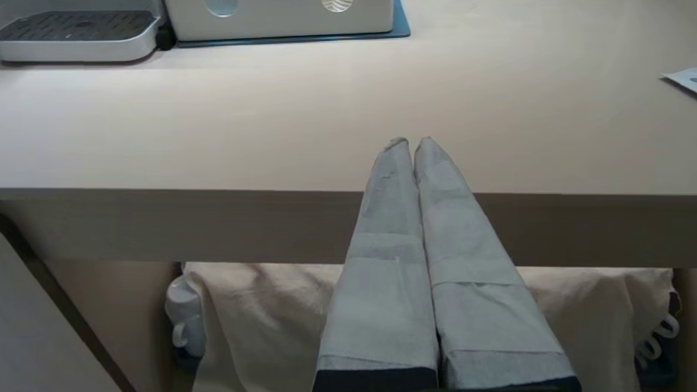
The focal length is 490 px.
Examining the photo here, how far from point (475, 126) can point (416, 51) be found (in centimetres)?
16.7

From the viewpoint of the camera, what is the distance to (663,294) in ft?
2.207

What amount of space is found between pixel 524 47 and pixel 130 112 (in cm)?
45.2

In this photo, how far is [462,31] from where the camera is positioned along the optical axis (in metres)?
0.617

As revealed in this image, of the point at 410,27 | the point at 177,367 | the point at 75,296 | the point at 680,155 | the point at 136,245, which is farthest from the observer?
the point at 177,367

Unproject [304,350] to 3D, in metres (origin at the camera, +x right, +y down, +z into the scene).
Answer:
(-0.066, 0.235, 0.749)

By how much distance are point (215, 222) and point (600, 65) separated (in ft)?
1.468

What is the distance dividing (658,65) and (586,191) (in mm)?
263

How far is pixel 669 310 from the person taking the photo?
0.697 metres

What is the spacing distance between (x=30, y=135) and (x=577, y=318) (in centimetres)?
69.2

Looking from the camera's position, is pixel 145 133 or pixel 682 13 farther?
pixel 682 13

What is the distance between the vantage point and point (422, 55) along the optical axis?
570mm

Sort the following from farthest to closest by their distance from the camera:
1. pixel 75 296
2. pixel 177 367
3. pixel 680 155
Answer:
pixel 177 367 > pixel 75 296 > pixel 680 155

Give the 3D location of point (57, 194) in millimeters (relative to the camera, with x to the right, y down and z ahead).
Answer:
(-244, -1, 418)

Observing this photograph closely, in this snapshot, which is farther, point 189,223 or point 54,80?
point 54,80

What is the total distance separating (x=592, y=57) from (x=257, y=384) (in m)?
0.659

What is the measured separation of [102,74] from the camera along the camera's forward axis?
0.566m

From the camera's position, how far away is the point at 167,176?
42.0 cm

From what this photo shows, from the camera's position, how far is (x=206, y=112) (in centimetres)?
49.4

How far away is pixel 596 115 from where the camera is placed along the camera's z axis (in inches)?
18.21

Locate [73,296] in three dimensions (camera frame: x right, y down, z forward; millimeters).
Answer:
(-302, 111, 552)

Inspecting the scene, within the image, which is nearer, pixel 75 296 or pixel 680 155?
pixel 680 155

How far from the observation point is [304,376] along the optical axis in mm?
765
